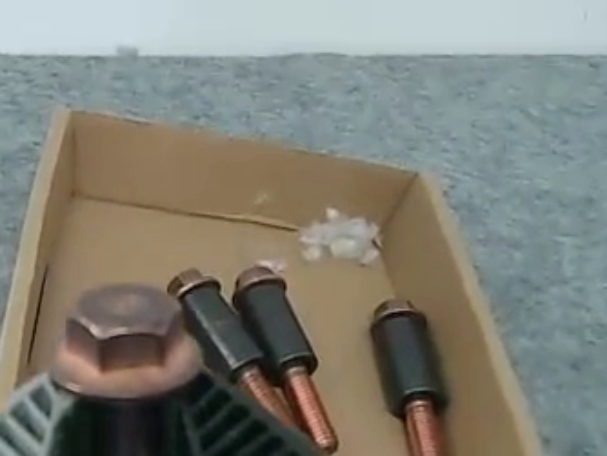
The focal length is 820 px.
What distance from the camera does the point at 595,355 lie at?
34.5 cm

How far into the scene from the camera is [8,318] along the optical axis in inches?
8.40

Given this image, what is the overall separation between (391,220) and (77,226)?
0.428ft

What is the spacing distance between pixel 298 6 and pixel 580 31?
22.3 cm

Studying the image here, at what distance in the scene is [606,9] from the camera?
1.950ft

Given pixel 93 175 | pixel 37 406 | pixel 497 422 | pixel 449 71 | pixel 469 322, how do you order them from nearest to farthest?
pixel 37 406, pixel 497 422, pixel 469 322, pixel 93 175, pixel 449 71

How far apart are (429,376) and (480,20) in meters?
0.33

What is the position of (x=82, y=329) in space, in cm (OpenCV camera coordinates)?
(-3.0, 1.4, 10.8)

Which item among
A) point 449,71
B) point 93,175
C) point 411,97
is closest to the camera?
point 93,175

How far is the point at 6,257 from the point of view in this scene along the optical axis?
0.30 metres

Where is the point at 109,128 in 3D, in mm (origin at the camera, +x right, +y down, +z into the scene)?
(-75, -39, 317)

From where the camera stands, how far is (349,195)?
34.5cm

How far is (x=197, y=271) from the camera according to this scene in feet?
0.94

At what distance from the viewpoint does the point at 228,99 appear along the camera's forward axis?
1.432ft

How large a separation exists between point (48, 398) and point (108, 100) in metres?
0.32

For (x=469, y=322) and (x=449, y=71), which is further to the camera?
(x=449, y=71)

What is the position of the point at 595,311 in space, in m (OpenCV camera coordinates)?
(0.123, 0.036, 0.369)

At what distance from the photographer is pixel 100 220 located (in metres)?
0.32

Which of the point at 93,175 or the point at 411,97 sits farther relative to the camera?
the point at 411,97

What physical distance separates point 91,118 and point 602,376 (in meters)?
0.22

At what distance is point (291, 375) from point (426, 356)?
0.05 metres

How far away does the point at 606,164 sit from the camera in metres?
0.48
